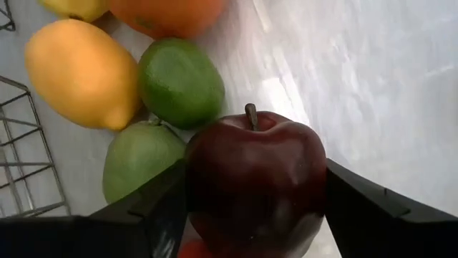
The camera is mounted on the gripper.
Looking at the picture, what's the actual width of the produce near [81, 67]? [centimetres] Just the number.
7.0
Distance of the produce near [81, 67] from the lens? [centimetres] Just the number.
12.5
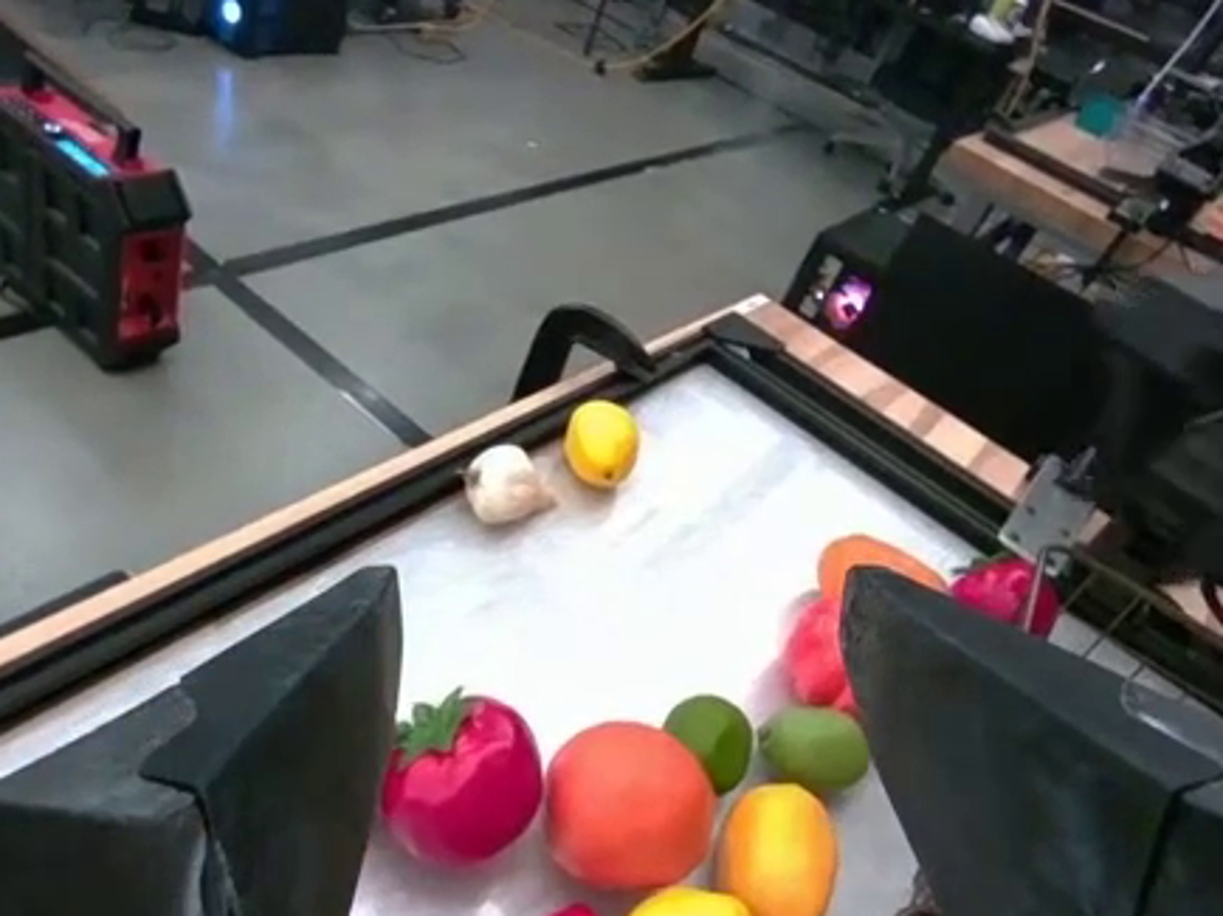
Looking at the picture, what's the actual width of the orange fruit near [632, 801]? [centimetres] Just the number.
7.6
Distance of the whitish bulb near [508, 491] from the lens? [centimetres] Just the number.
56.7
